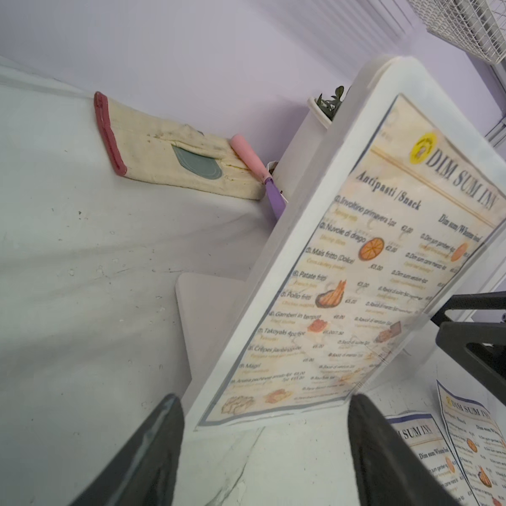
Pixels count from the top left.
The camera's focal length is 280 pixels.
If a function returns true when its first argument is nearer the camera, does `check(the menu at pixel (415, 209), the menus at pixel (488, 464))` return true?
yes
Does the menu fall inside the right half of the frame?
yes
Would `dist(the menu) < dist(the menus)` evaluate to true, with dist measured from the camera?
yes
